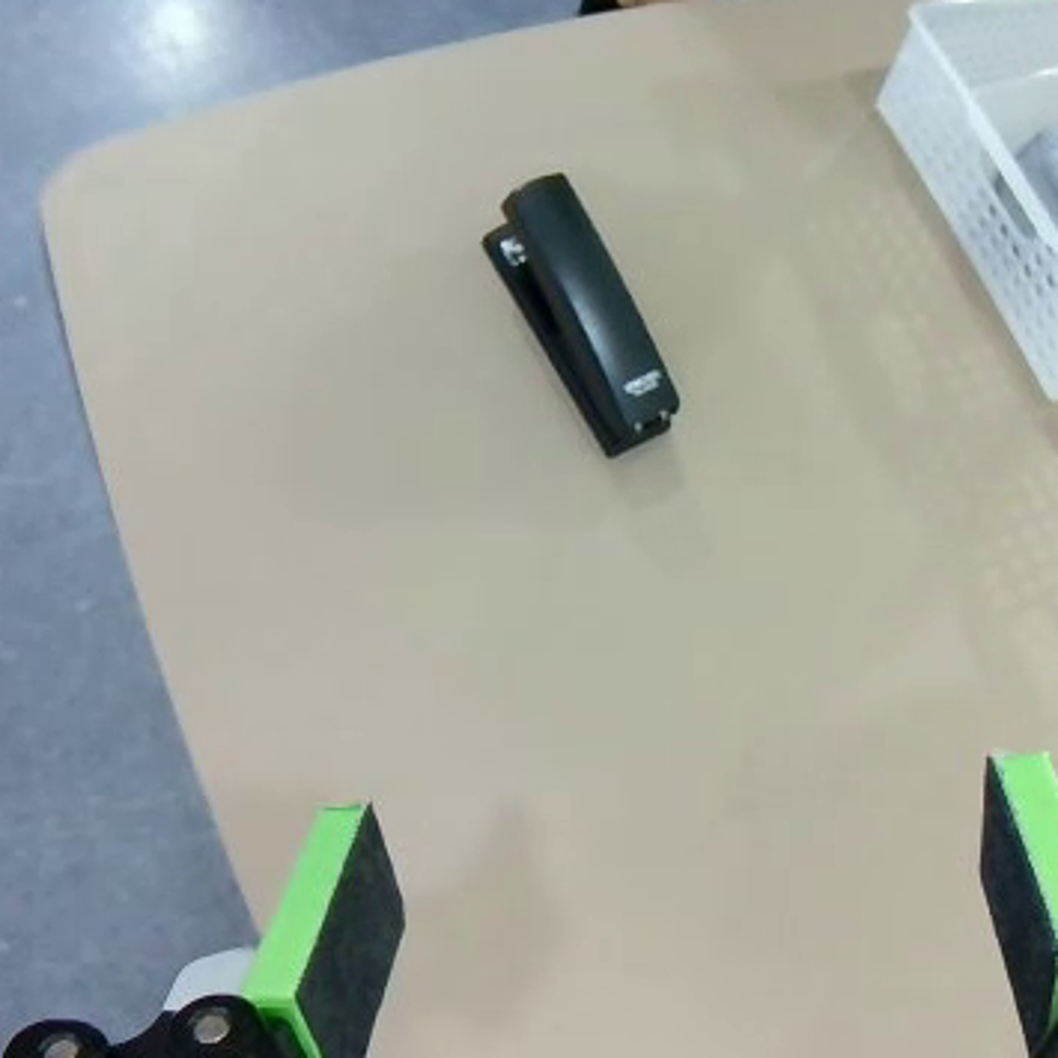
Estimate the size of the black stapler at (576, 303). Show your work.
True size ≈ 11.7 cm
Edge pixels: (513, 191), (650, 435)
Size in pixels = √((650 − 513)² + (435 − 191)²) = 280 px
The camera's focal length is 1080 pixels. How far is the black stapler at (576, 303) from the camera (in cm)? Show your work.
Depth = focal length × true size ÷ size in pixels = 1080 × 11.7 ÷ 280 = 45.1 cm
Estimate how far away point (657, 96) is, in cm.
53.4
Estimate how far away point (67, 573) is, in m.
1.297
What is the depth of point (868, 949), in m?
0.424
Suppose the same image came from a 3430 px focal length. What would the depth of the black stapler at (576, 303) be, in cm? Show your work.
Depth = focal length × true size ÷ size in pixels = 3430 × 11.7 ÷ 280 = 143.3 cm
